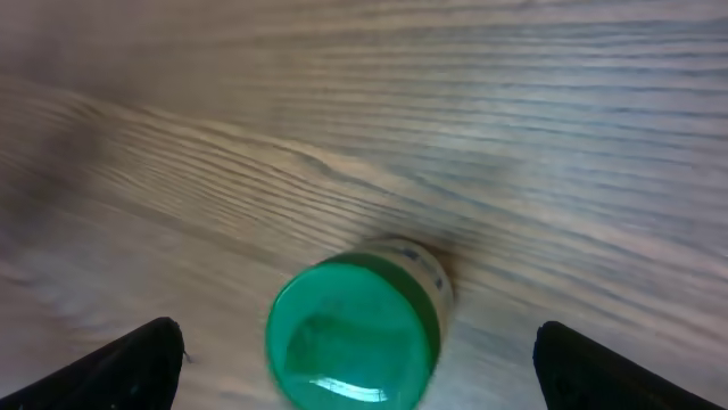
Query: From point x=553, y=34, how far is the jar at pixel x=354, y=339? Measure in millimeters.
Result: 175
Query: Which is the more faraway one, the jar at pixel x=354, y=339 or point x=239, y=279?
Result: point x=239, y=279
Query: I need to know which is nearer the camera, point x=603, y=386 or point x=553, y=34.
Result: point x=603, y=386
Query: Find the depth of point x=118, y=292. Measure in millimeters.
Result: 283
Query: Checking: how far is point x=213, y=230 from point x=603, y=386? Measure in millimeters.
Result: 236
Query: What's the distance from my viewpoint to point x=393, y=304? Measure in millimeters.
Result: 129
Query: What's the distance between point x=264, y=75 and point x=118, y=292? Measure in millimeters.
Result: 201
